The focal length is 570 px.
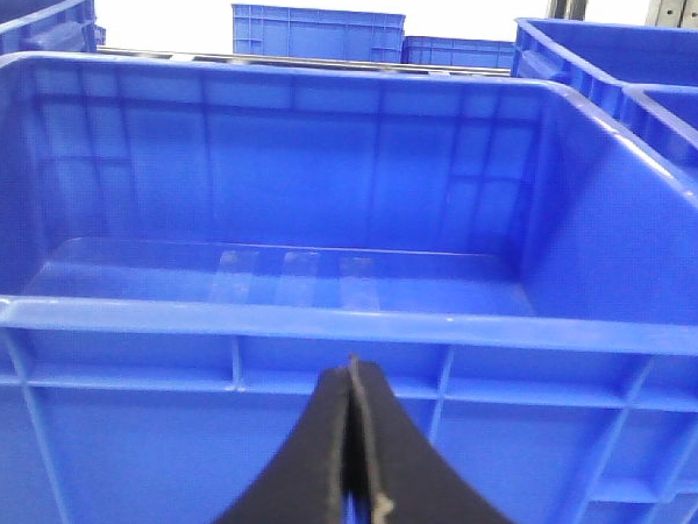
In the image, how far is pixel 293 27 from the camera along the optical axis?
1.154 meters

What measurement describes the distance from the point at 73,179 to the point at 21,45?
0.152 meters

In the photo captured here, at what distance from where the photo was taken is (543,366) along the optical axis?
182 millimetres

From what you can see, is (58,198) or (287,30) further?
(287,30)

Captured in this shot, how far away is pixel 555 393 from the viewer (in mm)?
187

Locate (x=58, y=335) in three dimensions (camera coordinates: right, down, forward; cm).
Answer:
(-8.5, 2.2, 16.9)

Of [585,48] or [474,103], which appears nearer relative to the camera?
[474,103]

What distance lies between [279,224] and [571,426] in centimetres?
33.0

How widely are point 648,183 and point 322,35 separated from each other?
0.975 m

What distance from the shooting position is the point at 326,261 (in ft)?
1.591

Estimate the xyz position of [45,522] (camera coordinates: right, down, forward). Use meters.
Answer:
(-0.115, 0.099, 0.220)

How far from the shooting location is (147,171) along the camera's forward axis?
1.517 ft

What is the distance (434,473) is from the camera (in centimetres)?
7.7

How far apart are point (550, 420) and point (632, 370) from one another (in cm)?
3.2

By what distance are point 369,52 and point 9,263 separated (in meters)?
0.917

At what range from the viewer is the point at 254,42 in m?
1.168

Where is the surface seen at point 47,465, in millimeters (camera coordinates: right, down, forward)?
(-102, 68, 195)

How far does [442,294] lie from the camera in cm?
45.4

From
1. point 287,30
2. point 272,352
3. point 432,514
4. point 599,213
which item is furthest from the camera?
point 287,30

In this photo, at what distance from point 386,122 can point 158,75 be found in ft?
0.572

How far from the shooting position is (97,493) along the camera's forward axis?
0.213 meters

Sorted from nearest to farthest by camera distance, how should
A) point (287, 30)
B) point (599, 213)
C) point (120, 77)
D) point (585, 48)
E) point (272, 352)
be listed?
point (272, 352) < point (599, 213) < point (120, 77) < point (585, 48) < point (287, 30)

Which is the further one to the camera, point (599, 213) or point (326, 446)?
point (599, 213)
